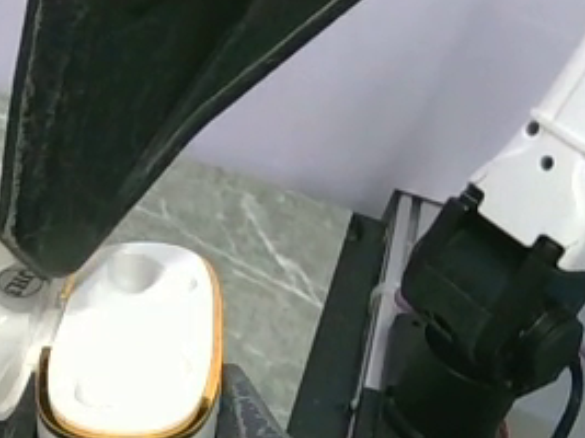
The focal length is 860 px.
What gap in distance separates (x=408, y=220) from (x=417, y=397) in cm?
27.1

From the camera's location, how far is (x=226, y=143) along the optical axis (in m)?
0.776

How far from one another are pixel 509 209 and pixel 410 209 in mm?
329

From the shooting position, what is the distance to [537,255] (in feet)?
1.356

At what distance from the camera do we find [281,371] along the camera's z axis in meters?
0.533

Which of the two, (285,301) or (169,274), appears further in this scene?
(285,301)

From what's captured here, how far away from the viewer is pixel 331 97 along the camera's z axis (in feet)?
2.427

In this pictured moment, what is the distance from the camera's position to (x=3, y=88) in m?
0.784

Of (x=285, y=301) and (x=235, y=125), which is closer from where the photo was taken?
(x=285, y=301)

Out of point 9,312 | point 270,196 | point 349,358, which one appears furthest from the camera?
point 270,196

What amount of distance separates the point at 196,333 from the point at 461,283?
1.110ft

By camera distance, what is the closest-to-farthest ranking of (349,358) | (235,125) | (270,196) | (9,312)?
(9,312)
(349,358)
(270,196)
(235,125)

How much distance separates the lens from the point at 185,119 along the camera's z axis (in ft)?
0.391

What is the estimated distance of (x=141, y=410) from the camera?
99 mm

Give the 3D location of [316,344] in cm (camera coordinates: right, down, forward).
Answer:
(1.5, 8.3, 56.8)

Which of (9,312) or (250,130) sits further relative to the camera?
(250,130)

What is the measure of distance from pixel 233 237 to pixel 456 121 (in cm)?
21.7

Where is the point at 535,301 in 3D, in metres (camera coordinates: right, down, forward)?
(0.113, 0.039, 0.419)

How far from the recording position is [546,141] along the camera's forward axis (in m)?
0.419

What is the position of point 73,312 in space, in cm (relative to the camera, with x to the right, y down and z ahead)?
(-2.9, 1.2, 11.1)

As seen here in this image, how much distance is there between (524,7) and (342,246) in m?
0.223

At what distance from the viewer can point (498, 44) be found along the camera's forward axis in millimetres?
696
